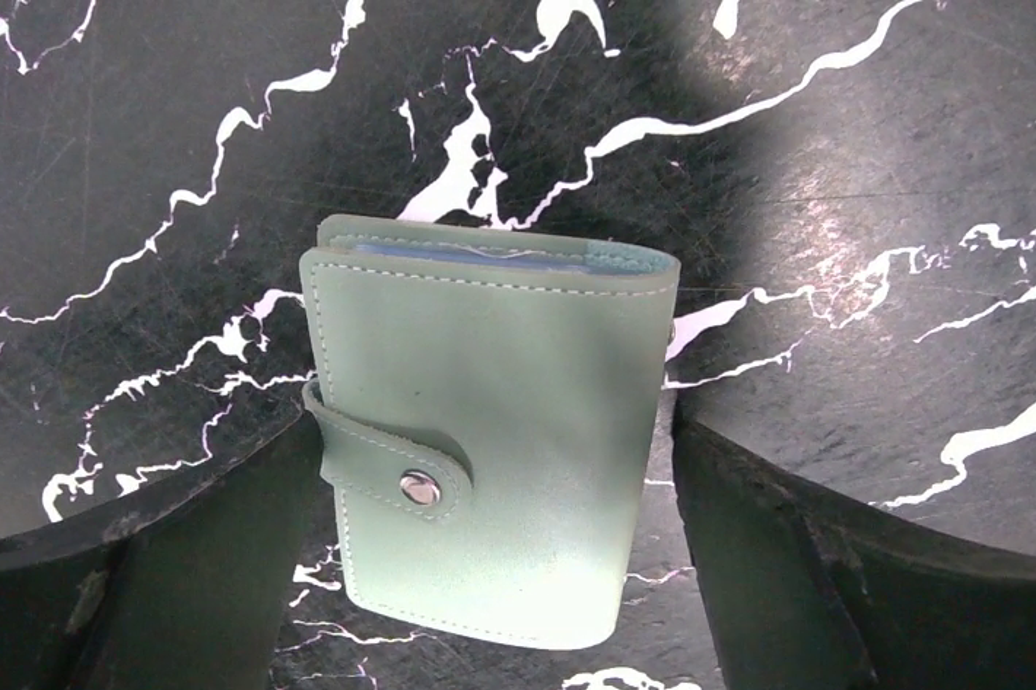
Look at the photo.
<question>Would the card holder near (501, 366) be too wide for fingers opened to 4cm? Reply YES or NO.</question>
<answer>YES</answer>
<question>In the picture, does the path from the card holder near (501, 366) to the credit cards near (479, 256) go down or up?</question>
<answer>up</answer>
